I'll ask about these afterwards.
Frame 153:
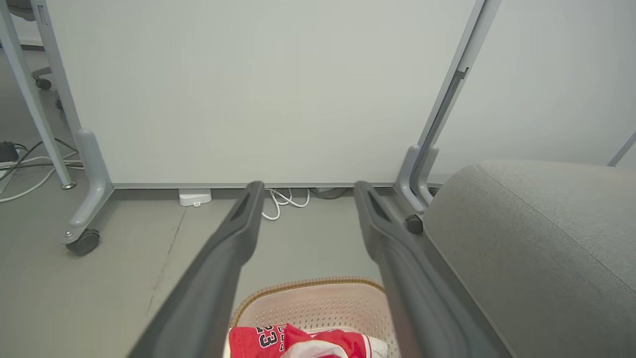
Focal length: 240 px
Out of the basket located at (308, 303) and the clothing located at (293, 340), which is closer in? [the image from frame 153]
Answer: the clothing
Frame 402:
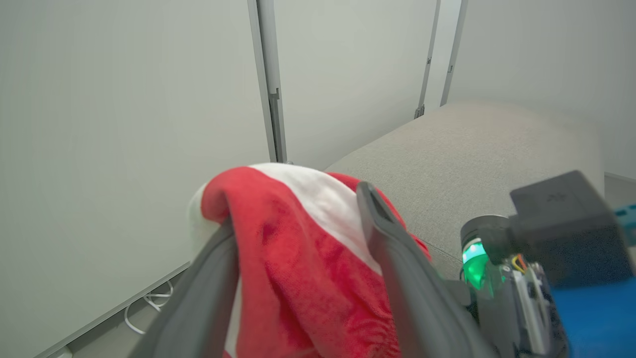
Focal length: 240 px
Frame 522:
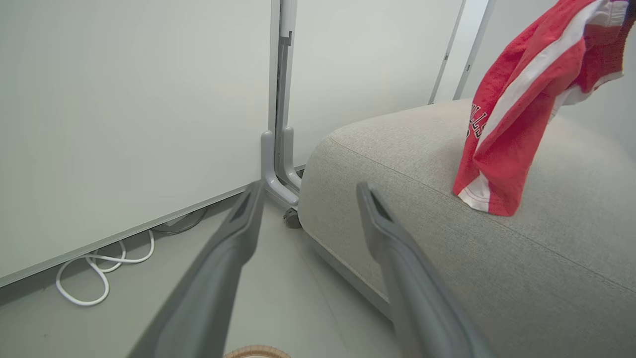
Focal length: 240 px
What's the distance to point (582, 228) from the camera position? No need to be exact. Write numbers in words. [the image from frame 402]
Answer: seven centimetres
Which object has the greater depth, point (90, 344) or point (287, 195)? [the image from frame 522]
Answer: point (287, 195)
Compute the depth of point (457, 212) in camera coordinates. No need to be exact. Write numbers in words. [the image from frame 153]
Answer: fifty-five centimetres
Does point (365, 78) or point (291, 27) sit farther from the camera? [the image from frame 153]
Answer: point (365, 78)
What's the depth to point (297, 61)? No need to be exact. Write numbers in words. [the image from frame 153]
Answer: sixty centimetres
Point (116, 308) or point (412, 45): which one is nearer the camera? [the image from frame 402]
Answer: point (116, 308)
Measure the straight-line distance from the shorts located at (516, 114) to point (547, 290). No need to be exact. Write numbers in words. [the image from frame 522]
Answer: nineteen centimetres
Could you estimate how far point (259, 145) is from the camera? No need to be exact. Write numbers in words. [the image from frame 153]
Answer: seventy centimetres
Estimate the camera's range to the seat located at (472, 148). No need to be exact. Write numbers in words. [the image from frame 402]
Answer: sixty-two centimetres
